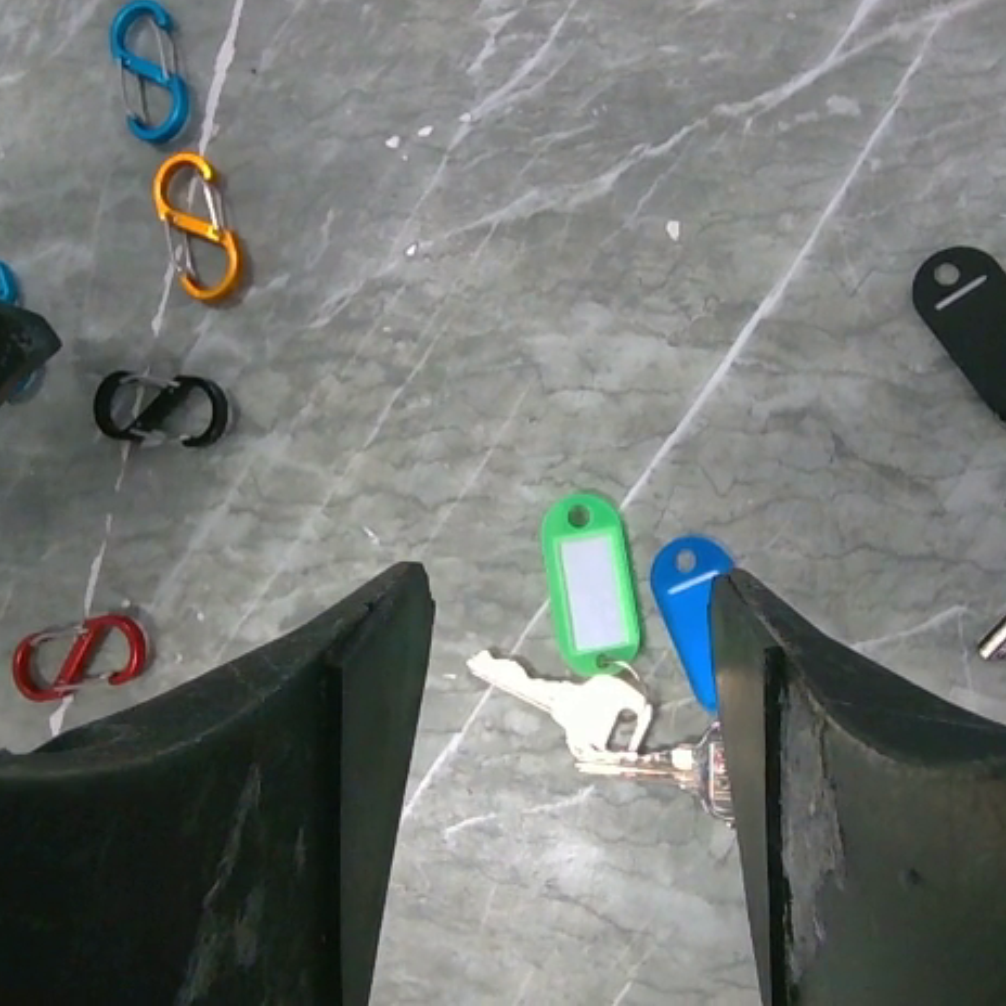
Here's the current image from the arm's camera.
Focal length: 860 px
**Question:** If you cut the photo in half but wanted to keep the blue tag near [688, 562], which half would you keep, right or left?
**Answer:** right

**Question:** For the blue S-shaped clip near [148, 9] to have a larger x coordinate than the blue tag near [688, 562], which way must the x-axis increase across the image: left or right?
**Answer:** left

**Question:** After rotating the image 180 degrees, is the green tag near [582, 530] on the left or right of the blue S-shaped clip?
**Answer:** left

